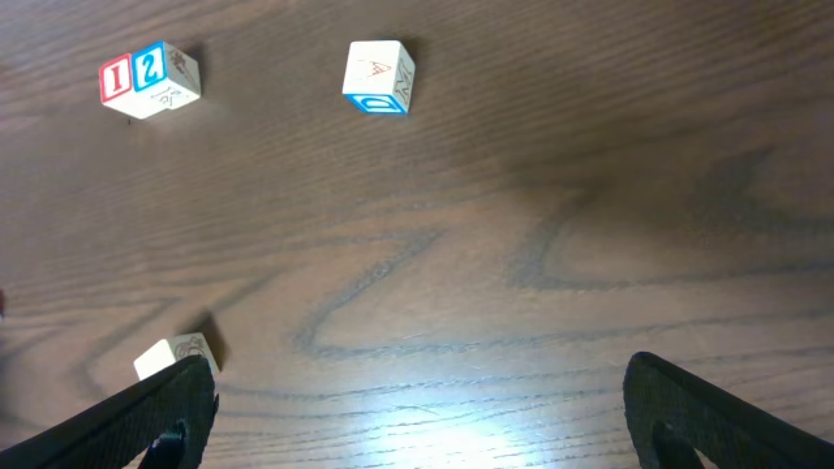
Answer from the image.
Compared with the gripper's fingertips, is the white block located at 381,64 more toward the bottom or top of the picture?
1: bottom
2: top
2
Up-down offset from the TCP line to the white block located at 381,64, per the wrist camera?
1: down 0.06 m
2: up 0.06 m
2
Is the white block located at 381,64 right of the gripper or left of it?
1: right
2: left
2
